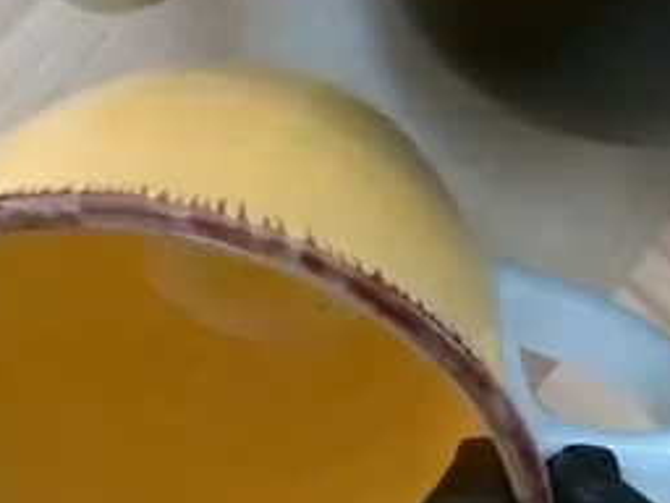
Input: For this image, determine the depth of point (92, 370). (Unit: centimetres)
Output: 15.8 centimetres.
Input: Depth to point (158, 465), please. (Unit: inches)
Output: 6.1 inches.
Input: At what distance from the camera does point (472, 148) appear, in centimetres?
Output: 22.3 centimetres.
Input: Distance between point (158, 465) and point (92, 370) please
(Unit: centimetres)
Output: 2.1 centimetres.
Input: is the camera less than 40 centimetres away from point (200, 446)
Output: Yes.
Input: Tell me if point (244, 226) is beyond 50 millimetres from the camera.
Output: Yes.
